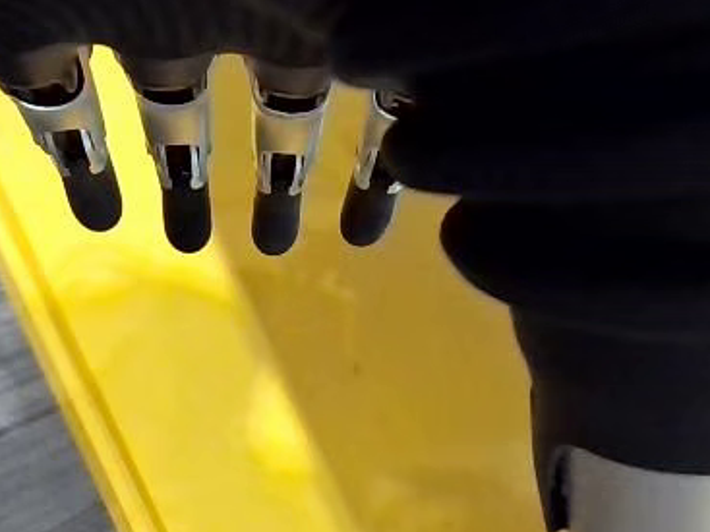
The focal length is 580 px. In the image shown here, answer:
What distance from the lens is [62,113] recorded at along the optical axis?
111 millimetres

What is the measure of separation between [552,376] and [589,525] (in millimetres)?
25

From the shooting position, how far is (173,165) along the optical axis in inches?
5.65

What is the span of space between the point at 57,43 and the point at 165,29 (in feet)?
0.061

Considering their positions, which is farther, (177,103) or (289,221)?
(289,221)

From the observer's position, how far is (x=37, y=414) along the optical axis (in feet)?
1.725

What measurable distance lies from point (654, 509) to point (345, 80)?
6.6 cm

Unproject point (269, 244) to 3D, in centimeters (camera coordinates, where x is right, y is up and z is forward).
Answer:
(-2.7, 0.6, 18.1)

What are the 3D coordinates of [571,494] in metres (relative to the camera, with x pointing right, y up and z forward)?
(0.030, -0.032, 0.080)

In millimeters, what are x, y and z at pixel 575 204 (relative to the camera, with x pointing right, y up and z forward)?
(21, 6, 59)

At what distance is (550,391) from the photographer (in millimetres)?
74

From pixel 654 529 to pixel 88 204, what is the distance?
13.7 cm

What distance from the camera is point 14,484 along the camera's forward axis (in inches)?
19.57

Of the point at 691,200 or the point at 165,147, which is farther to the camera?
the point at 165,147

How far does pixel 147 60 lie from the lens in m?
0.086

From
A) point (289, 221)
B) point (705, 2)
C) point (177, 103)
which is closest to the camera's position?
point (705, 2)

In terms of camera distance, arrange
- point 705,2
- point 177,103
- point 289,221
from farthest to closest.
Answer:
1. point 289,221
2. point 177,103
3. point 705,2

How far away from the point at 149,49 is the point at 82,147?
0.192 ft

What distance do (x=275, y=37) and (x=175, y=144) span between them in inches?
2.65

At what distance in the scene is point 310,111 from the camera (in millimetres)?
126

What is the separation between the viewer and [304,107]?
125 mm

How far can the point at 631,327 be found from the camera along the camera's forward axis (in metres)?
0.059
